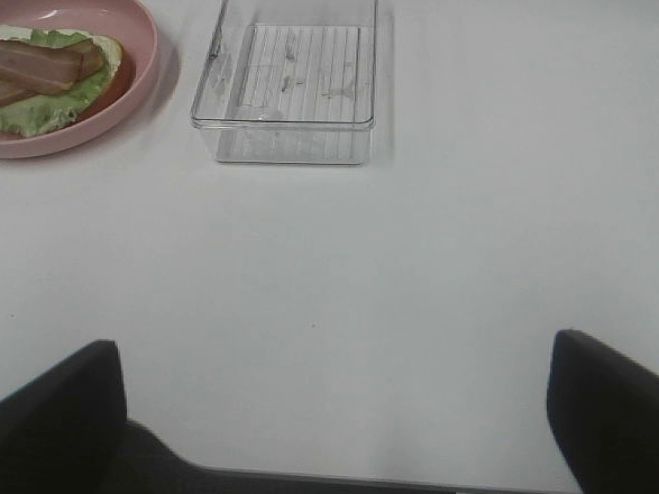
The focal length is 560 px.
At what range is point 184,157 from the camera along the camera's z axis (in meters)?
0.440

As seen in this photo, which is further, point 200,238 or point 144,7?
point 144,7

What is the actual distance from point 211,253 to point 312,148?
10.7cm

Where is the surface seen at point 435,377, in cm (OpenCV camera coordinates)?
(6.3, 7.7, 33.6)

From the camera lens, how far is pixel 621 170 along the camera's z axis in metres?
0.411

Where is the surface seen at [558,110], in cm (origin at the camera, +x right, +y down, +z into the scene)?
(18.2, -10.9, 44.5)

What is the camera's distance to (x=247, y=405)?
333 millimetres

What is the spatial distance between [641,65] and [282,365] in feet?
1.267

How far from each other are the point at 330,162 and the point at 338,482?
0.736ft

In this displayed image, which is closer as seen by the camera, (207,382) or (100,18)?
(207,382)

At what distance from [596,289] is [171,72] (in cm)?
38.4

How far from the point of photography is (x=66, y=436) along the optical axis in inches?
3.78

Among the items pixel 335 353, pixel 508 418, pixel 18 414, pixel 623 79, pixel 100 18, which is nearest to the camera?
pixel 18 414

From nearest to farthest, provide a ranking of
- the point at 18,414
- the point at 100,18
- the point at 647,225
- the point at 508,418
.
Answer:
the point at 18,414 → the point at 508,418 → the point at 647,225 → the point at 100,18

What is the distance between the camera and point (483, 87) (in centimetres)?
46.4

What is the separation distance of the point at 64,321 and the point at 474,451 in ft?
0.870

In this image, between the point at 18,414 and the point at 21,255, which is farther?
the point at 21,255

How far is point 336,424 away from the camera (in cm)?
32.5

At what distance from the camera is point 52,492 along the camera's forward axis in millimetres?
92

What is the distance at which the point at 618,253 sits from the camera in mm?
374

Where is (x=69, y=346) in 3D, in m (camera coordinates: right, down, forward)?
(-0.164, 0.062, 0.359)

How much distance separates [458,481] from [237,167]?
0.265m

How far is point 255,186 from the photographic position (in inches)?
16.56
